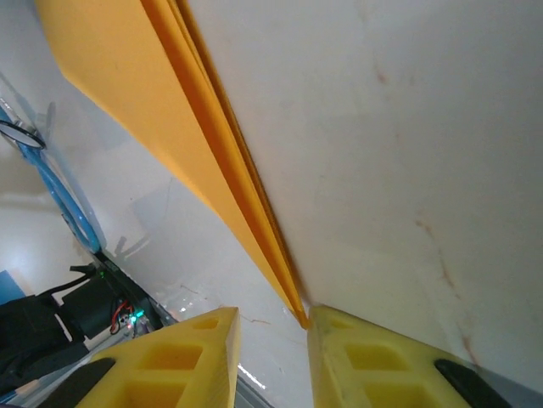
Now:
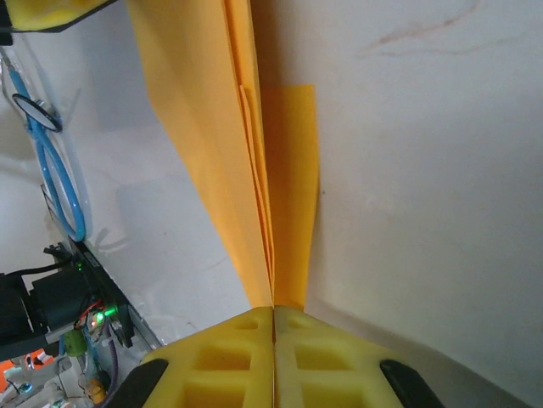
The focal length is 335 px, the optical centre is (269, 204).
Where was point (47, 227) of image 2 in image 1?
[77, 252]
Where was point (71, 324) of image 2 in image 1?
[107, 329]
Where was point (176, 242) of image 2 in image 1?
[144, 207]
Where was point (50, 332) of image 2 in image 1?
[88, 339]
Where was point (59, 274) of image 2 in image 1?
[85, 285]
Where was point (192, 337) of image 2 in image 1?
on the gripper
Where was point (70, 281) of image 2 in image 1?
[96, 290]
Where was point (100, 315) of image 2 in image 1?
[133, 318]
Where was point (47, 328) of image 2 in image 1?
[83, 336]
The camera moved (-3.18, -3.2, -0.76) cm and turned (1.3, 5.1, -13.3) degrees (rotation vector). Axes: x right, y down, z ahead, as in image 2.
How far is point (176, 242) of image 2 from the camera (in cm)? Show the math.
In image 1: (144, 207)
Lens distortion: small
Corrected for the turn = (144, 207) rotated by (-1.3, -5.1, 13.3) degrees = (111, 181)
Parallax in x = 111 − 176 = -65 px
Pixels from centre = 111 − 269 = -158 px
Depth = (focal length × move right − pixels from centre × move ahead) ÷ parallax = (335 × (-3.18) − (-158) × (-0.76)) ÷ (-65) = (-1065.3 − 120.08) ÷ (-65) = -1185.38 ÷ (-65) = 18.2 cm
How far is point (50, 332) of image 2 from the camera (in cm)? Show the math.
In image 1: (88, 339)
Lens distortion: small
Corrected for the turn = (88, 339) rotated by (-1.3, -5.1, 13.3) degrees = (16, 304)
Parallax in x = 16 − 50 = -34 px
Pixels from centre = 16 − 269 = -253 px
Depth = (focal length × move right − pixels from centre × move ahead) ÷ parallax = (335 × (-3.18) − (-253) × (-0.76)) ÷ (-34) = (-1065.3 − 192.28) ÷ (-34) = -1257.58 ÷ (-34) = 37.0 cm
